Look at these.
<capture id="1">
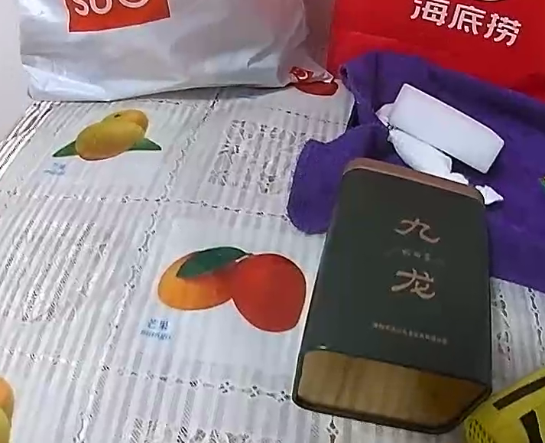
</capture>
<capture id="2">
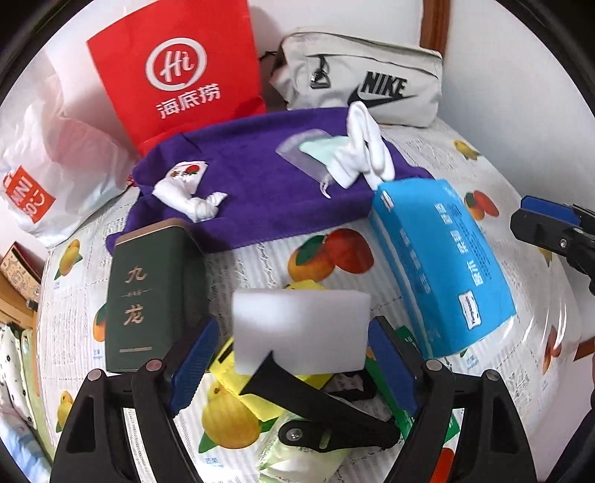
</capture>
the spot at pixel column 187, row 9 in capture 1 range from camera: 12.6 inches
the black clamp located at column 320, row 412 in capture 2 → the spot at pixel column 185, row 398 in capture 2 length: 3.5 inches
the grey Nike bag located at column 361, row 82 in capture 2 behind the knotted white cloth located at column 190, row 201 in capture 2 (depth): 2.0 inches
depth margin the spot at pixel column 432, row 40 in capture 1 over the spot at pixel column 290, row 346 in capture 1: 6.3 inches
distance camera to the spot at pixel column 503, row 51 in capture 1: 15.0 inches
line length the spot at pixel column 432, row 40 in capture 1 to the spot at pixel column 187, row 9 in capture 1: 8.5 inches
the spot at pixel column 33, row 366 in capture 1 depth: 8.8 inches
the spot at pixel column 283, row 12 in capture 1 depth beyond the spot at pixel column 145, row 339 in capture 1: 5.4 inches
